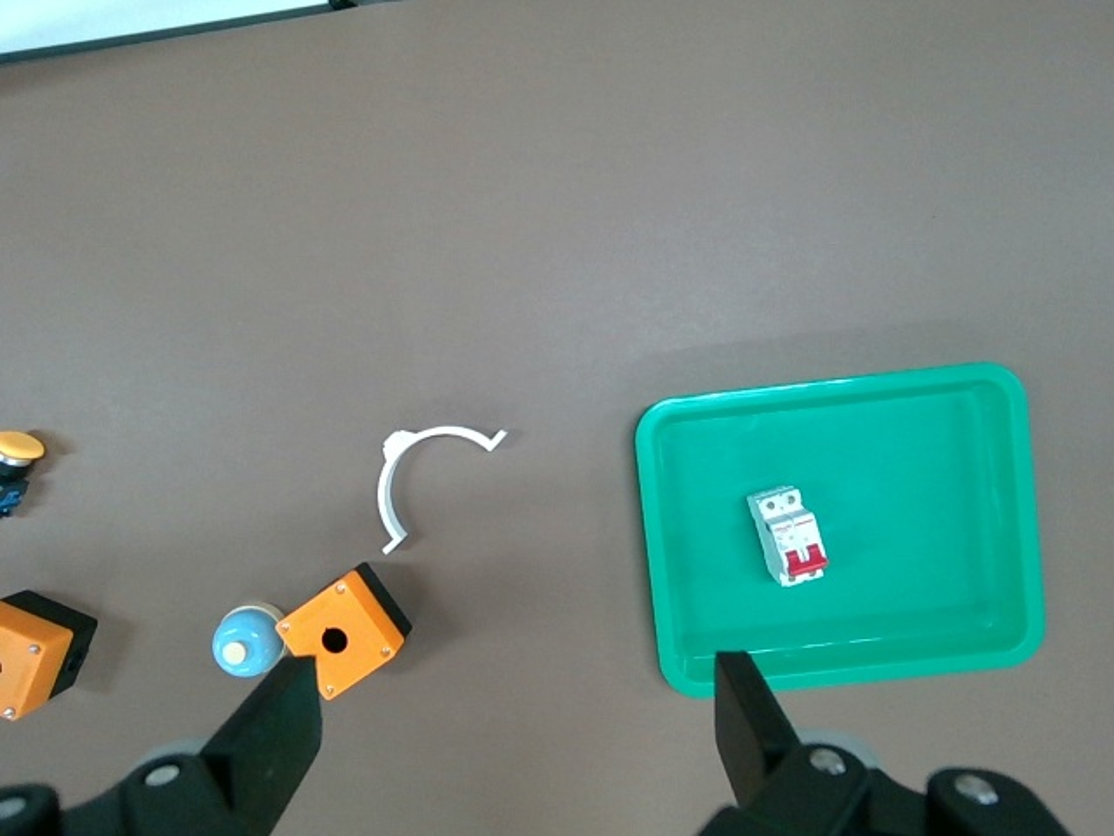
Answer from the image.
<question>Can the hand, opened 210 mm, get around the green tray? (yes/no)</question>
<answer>no</answer>
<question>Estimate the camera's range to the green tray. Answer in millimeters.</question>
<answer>around 596 mm</answer>
